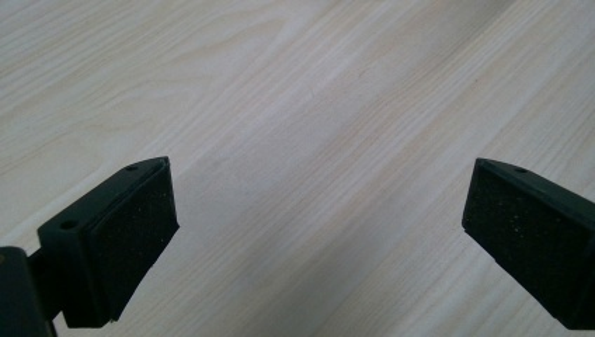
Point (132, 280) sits 73 mm from the camera.
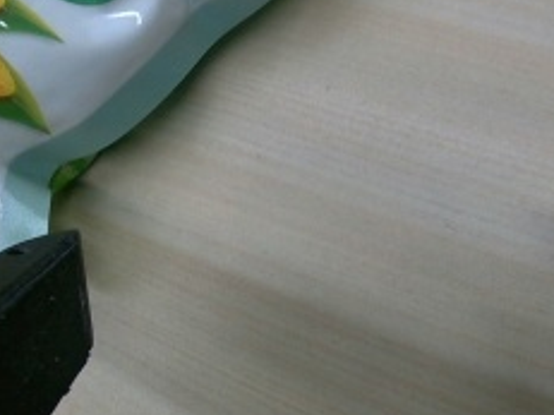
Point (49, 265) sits 78 mm from the camera.
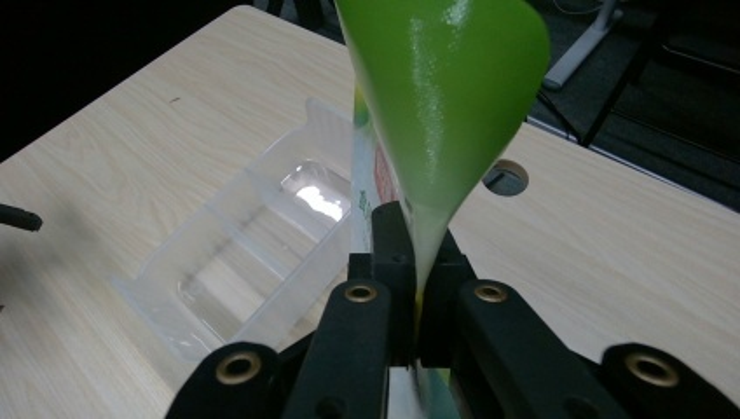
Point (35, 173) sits 490 mm from the camera.
